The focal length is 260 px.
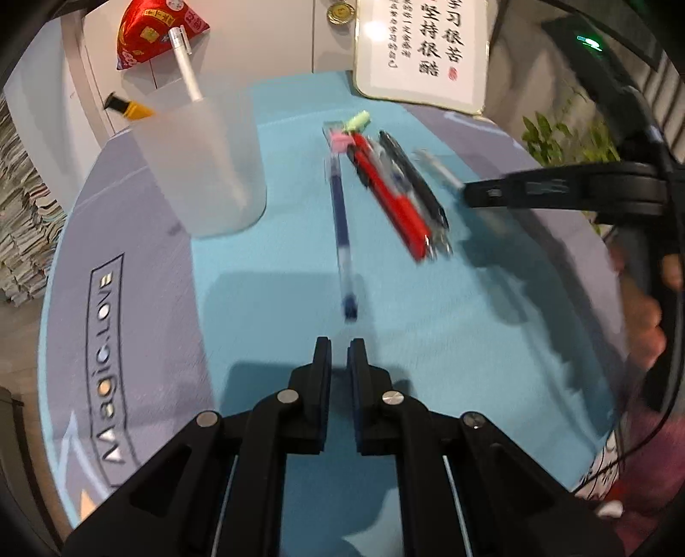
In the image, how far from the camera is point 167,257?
0.150 meters

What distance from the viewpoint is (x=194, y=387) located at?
0.112 m

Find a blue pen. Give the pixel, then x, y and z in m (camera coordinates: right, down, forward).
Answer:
(341, 218), at (-0.002, -0.041, 0.174)

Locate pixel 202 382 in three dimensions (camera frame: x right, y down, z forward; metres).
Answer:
(-0.073, 0.053, 0.114)

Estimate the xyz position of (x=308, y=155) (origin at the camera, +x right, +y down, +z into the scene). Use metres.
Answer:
(-0.030, -0.108, 0.209)

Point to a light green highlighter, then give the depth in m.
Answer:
[358, 121], 0.219 m

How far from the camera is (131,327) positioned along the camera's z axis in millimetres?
123

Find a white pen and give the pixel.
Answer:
(184, 64)

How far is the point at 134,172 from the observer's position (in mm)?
195

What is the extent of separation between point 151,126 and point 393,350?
0.538 ft

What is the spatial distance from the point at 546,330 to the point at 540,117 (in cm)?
48.7

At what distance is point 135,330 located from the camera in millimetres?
123

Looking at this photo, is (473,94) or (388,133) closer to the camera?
(388,133)

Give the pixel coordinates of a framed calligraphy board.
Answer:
(422, 51)

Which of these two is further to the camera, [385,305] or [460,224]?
[460,224]

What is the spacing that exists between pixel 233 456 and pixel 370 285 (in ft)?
0.370

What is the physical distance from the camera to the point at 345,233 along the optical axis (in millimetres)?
167

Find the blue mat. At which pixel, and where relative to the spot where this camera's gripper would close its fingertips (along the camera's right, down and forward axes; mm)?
(278, 279), offset (-37, -35, 18)

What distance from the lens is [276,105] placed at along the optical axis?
262mm

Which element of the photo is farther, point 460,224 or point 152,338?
point 460,224

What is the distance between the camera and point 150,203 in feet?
0.571

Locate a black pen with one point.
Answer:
[415,180]

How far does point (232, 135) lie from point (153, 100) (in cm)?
6.8
